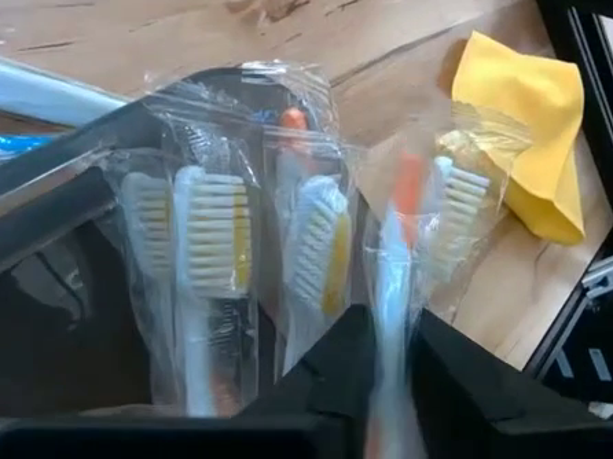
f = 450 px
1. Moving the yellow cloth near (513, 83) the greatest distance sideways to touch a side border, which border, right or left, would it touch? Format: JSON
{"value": "left"}
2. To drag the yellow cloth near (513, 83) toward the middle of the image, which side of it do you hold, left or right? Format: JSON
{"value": "left"}
